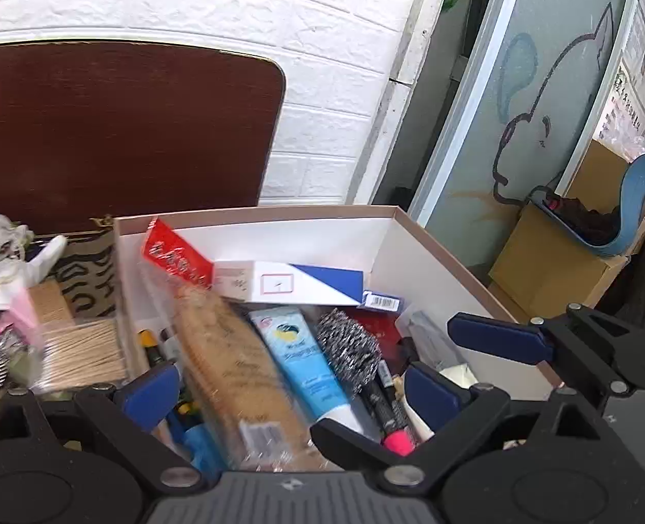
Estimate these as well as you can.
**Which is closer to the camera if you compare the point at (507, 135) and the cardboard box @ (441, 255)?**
the cardboard box @ (441, 255)

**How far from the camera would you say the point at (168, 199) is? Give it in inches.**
16.9 in

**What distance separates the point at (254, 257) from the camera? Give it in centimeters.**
35.3 cm

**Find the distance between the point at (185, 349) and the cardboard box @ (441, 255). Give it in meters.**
0.266 m

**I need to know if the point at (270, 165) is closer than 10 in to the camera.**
no

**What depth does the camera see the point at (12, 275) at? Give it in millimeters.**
260 mm

